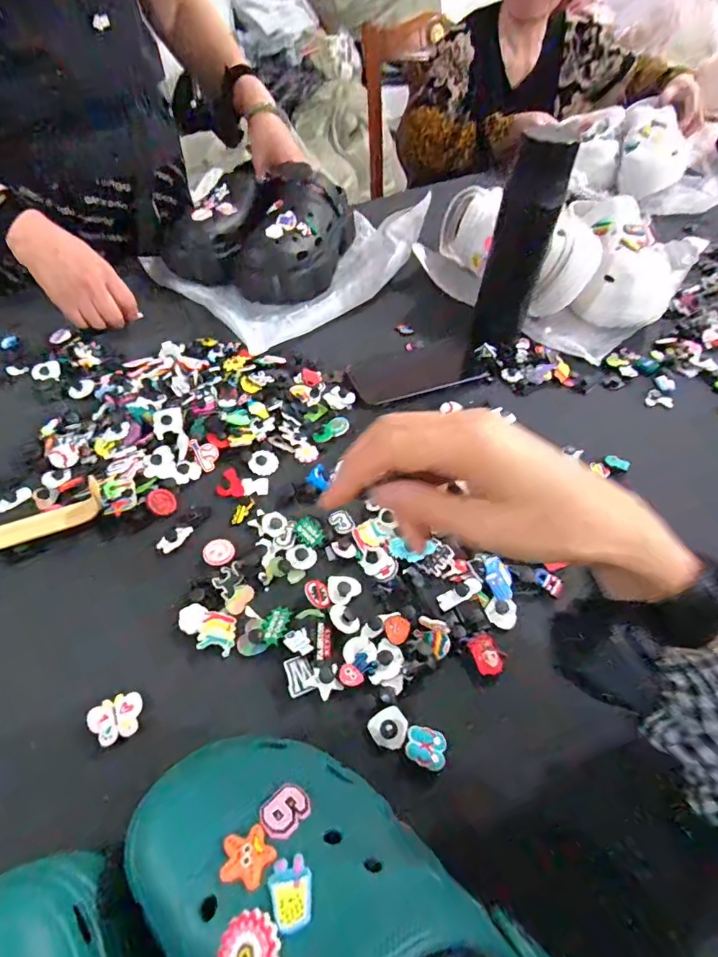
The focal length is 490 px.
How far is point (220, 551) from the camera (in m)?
0.428
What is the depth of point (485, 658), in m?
0.373
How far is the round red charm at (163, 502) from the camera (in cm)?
46.1
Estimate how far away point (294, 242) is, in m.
0.662
